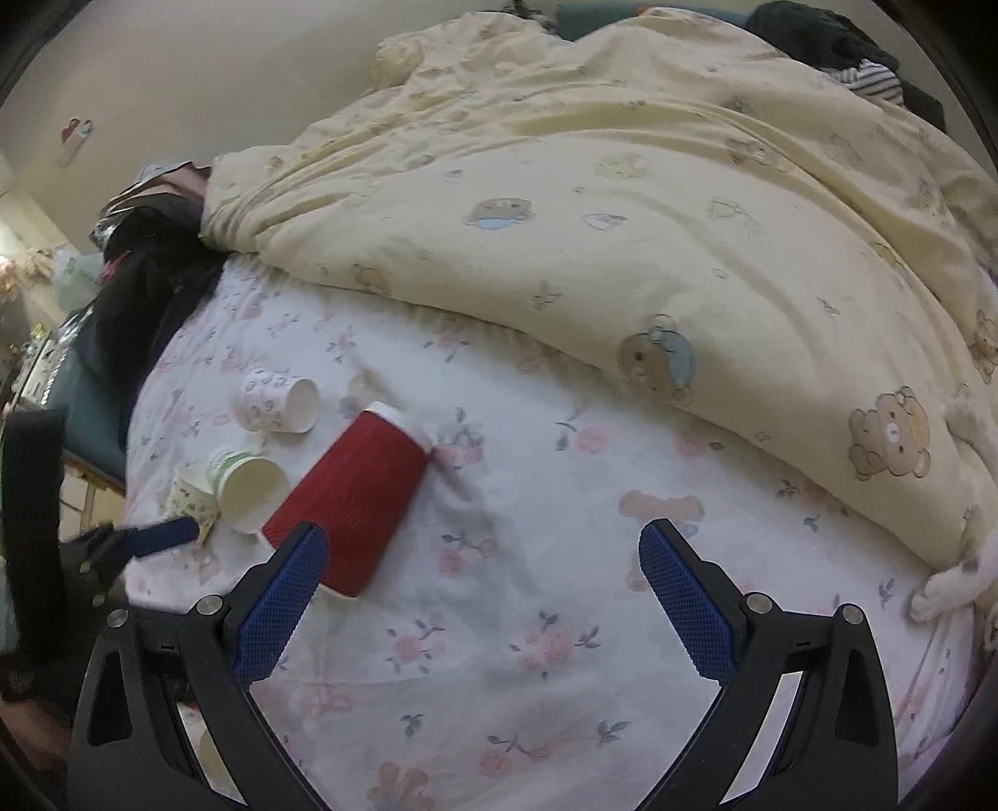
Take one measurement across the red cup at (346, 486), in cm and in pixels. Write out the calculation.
Actual span ≈ 7.1 cm
Edges: (316, 463), (398, 525)
Span in pixels = √((398 - 316)² + (525 - 463)²) = 103 px
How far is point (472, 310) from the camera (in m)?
0.303
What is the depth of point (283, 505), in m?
0.234
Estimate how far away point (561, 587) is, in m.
0.214
